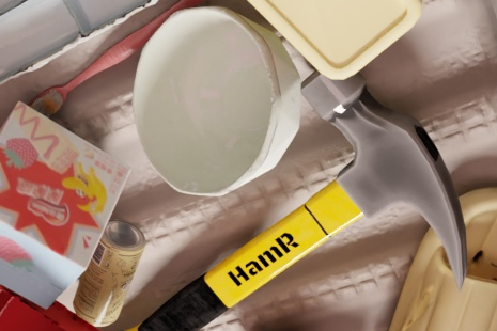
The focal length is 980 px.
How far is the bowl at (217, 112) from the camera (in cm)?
62.4
